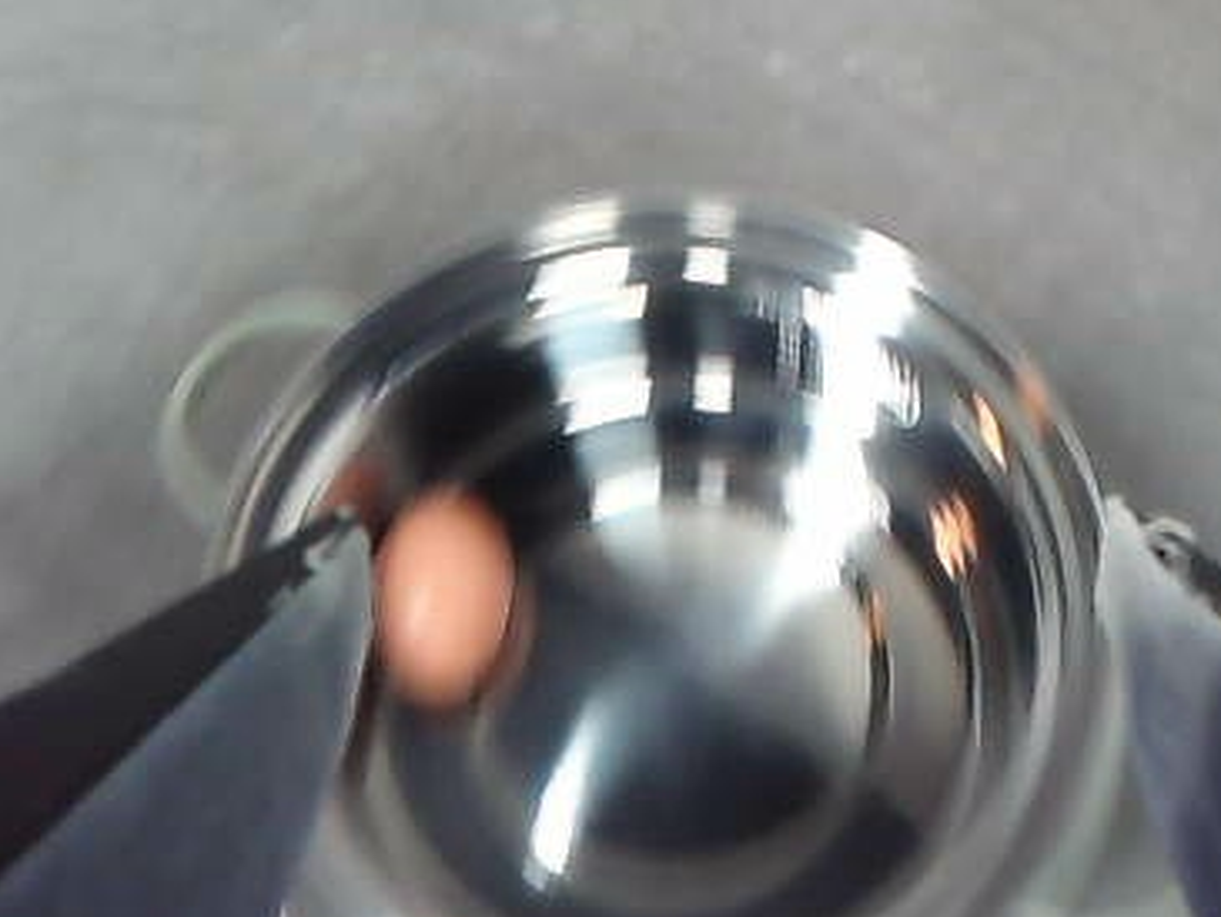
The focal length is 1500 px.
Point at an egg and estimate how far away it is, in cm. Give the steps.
Position in the image: (443, 567)
Opposite edges: (444, 490), (444, 707)
Apparent span = 707 - 490 = 217 px
Real span ≈ 6.0 cm
Depth = focal length * real span / apparent span = 1500 * 6.0 / 217 = 41.5 cm
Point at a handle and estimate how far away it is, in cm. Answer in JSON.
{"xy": [195, 483], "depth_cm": 53.7}
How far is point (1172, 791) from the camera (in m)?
0.12
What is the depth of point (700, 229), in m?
0.43
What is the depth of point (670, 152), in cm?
60.9
